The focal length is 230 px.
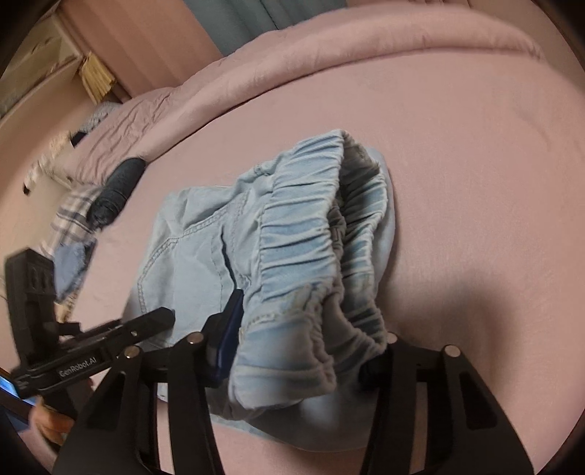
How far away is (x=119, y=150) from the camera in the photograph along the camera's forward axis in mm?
719

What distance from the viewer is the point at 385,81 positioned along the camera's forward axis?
22.8 cm

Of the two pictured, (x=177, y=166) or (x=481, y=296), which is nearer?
(x=481, y=296)

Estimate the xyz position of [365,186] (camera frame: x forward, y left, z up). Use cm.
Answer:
(12.6, -4.4, 3.2)

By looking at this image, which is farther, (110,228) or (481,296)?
(110,228)

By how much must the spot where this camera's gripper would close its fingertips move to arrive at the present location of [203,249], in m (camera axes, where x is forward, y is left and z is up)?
(0.046, 0.071, 0.029)

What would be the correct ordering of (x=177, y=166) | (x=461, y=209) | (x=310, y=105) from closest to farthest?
(x=461, y=209) < (x=310, y=105) < (x=177, y=166)

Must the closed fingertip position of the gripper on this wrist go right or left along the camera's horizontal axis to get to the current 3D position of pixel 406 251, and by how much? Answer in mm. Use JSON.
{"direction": "right", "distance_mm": 63}

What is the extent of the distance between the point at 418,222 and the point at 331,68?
0.375 m

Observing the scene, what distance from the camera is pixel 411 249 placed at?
0.113 m

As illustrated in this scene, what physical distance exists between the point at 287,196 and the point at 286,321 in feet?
0.166

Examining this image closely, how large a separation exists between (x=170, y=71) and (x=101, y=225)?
1.077m

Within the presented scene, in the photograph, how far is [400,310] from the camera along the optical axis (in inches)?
3.94

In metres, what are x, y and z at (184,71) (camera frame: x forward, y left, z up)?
(0.941, 0.618, 0.993)

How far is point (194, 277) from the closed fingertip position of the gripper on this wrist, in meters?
0.088

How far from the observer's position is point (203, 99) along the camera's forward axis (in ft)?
1.382

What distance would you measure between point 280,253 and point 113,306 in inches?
12.40

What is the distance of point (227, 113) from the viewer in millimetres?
440

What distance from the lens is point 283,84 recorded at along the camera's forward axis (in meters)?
0.381

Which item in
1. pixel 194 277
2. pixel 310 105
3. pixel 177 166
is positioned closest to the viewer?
pixel 194 277

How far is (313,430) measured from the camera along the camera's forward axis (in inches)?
3.32

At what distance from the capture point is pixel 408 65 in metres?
0.234

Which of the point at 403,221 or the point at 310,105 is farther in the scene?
the point at 310,105

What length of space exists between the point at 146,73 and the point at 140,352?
5.350ft

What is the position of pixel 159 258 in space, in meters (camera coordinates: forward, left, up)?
(0.193, 0.126, -0.017)

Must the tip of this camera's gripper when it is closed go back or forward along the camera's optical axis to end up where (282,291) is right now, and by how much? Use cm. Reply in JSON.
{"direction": "back", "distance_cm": 5.6}

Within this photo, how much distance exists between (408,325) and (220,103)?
520 millimetres
